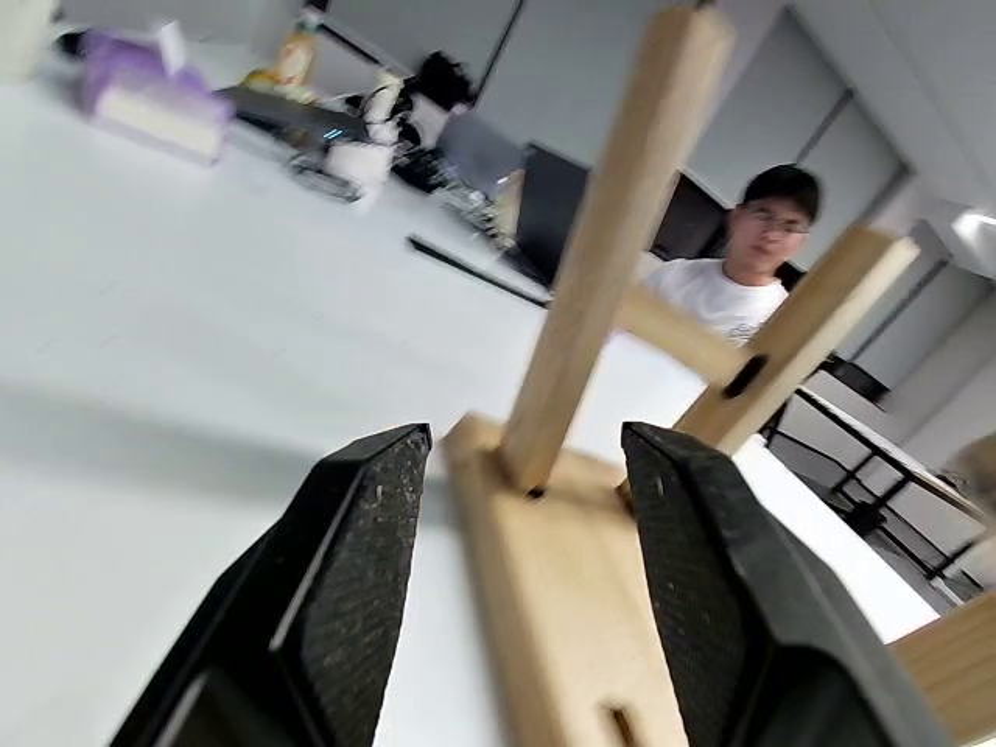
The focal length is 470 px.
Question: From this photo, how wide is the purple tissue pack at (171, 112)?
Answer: 6.4 cm.

